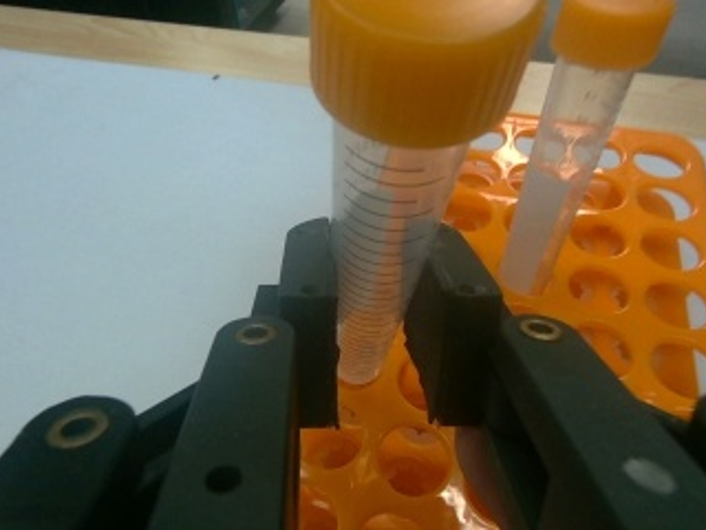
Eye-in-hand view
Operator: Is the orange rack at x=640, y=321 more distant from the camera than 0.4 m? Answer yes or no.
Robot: no
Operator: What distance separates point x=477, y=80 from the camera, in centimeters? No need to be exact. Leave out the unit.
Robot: 5
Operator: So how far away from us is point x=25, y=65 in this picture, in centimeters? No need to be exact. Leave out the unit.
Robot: 35
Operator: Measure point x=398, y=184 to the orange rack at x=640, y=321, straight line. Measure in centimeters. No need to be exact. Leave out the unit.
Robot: 12
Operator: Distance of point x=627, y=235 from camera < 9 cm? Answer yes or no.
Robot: no
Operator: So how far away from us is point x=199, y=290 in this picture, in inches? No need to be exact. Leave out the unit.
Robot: 9
